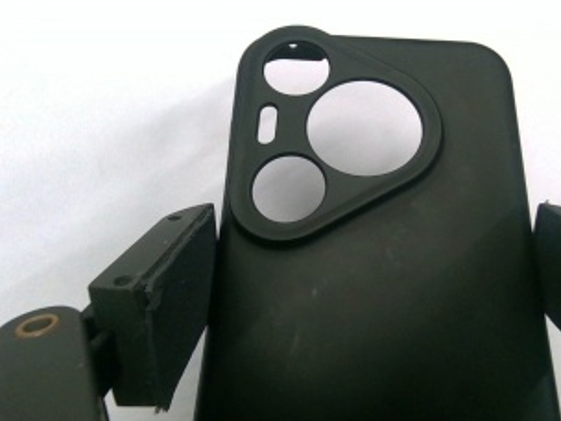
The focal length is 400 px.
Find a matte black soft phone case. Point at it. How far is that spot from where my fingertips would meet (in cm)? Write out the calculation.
Where the fingertips would meet: pixel (368, 228), depth: about 11.2 cm
Matte black soft phone case: pixel (377, 342), depth: about 8.6 cm
Ahead = object depth - fingertip depth = 8.6 - 11.2 = -2.6 cm
Right of the fingertips: about 0.0 cm
Down from the fingertips: about 2.4 cm
Straight-line distance = sqrt(ahead^2 + right^2 + down^2) = sqrt((-2.6)^2 + 0.0^2 + 2.4^2) = 3.5 cm
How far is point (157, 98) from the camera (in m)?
0.16
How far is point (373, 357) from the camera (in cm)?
8.5
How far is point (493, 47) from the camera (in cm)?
19.4
